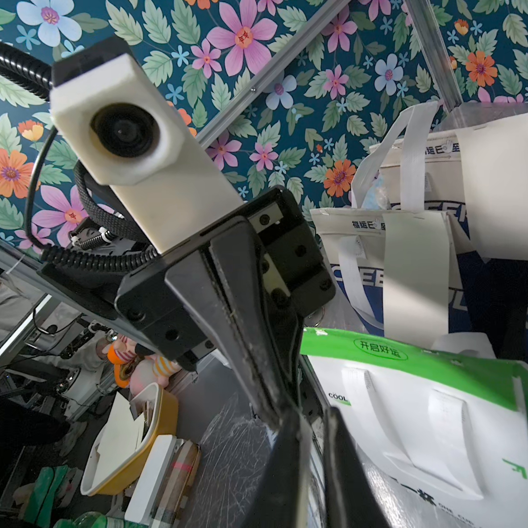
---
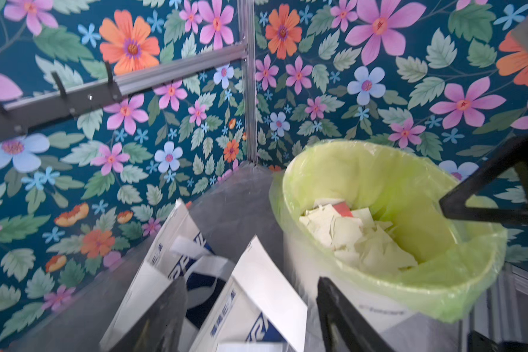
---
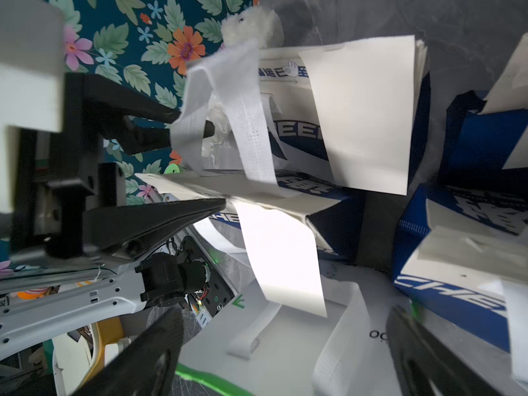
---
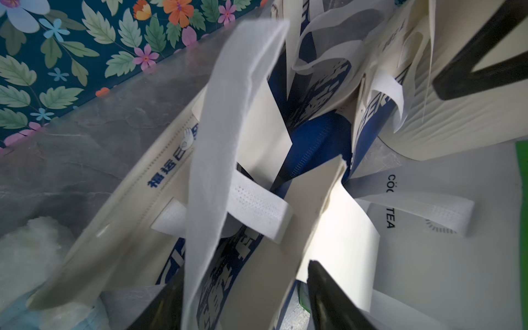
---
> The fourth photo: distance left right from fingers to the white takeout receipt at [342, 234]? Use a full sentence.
I need to move sideways to line up with the white takeout receipt at [342, 234], and the move is 69 millimetres right.
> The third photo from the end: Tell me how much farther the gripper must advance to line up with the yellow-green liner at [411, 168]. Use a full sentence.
Along where the gripper points, the separation between its tips and the yellow-green liner at [411, 168] is 245 millimetres.
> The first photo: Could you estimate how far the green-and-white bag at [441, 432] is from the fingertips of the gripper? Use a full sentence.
The distance from the fingertips to the green-and-white bag at [441, 432] is 185 millimetres.
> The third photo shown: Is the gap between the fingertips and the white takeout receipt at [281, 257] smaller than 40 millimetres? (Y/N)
N
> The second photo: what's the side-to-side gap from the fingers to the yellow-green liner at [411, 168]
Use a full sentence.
Compared with the fingertips, the yellow-green liner at [411, 168] sits off to the side by 267 millimetres right.
